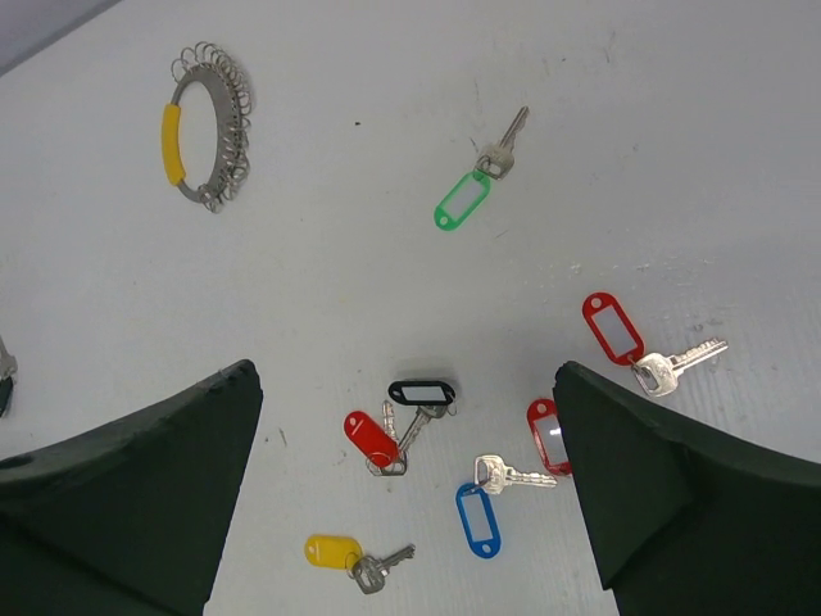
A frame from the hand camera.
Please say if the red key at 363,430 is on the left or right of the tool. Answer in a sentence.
The red key at 363,430 lies to the gripper's left.
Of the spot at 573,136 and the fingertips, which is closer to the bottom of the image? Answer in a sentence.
The fingertips are closer to the bottom edge than the spot at 573,136.
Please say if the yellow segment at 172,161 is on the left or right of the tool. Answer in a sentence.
The yellow segment at 172,161 lies to the gripper's left.
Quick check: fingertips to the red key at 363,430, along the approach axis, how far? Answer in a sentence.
Along the gripper's pointing direction, the red key at 363,430 lies ahead of the fingertips by 8.4 cm.
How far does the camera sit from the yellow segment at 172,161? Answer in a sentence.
The depth at the yellow segment at 172,161 is 46.7 cm.
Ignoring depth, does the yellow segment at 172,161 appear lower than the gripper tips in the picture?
No.
